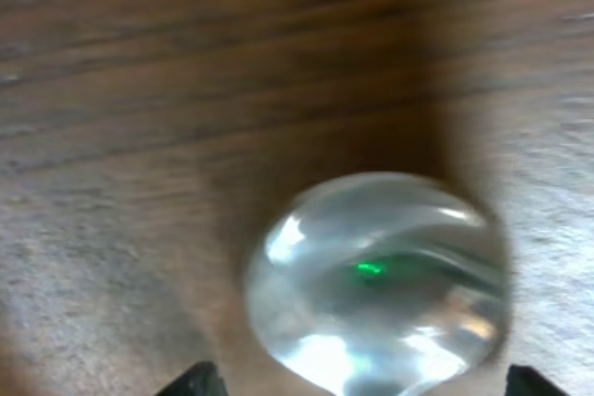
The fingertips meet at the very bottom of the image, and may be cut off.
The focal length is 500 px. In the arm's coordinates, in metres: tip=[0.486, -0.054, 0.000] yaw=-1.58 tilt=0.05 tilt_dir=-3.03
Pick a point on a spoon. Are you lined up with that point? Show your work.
Spoon: pixel (376, 275)
Going straight down, the gripper lands at: (359, 388)
Error right in the image ≈ 0.003 m
Error up in the image ≈ 0.027 m
Image right, in the arm's axes = (cos(yaw), sin(yaw)) = (cos(-1.58), sin(-1.58)) = (-0.009, -1.000)
Image up, in the arm's axes = (-sin(yaw), cos(yaw)) = (1.000, -0.009)
Move = error right * image right + error up * image up = 0.003 * (-0.009, -1.000) + 0.027 * (1.000, -0.009) = (0.027, -0.003) m
Target = tip + move = (0.486, -0.054) + (0.027, -0.003) = (0.513, -0.057) m
Distance to move = sqrt(0.027^2 + (-0.003)^2) = 0.027 m
Lined up (within 0.02 m)? 0.027 >= 0.02, so no
